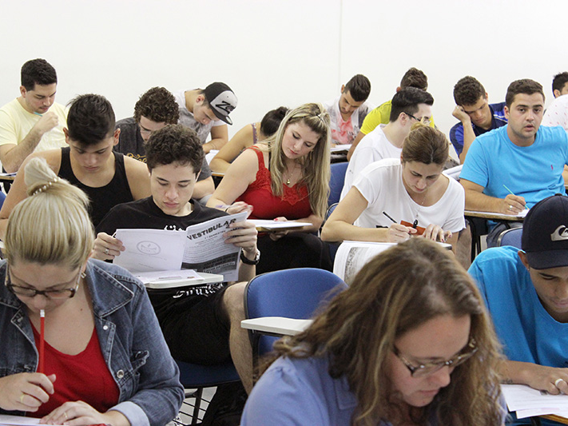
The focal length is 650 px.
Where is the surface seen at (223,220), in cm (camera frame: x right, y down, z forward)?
(-21, 2, 223)

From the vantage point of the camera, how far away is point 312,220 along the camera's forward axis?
3.27 m

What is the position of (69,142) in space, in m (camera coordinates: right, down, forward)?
(-0.85, -0.28, 2.56)

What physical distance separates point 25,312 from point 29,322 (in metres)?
0.02

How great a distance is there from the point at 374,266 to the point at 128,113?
18.4 feet

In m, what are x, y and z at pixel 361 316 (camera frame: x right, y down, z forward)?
(0.11, 0.15, 0.95)

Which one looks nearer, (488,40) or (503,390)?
(503,390)

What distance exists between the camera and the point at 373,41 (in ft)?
25.1

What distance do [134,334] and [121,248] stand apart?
26.7 inches

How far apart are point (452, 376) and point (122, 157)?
202 centimetres

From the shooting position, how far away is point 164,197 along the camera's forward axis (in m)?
2.31

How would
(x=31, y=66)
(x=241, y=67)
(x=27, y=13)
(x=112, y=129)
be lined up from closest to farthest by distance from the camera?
(x=112, y=129) → (x=31, y=66) → (x=27, y=13) → (x=241, y=67)

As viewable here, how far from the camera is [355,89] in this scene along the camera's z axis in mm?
5508

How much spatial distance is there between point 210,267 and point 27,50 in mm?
4276

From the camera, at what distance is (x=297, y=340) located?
1038mm

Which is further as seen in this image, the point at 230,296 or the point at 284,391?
the point at 230,296

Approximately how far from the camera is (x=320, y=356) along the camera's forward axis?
39.2 inches

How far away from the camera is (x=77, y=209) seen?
130 cm

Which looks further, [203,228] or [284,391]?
[203,228]

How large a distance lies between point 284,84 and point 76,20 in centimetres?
227

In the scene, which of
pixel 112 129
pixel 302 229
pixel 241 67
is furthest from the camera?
pixel 241 67

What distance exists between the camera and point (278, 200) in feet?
10.6

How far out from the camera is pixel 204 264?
2.25 meters
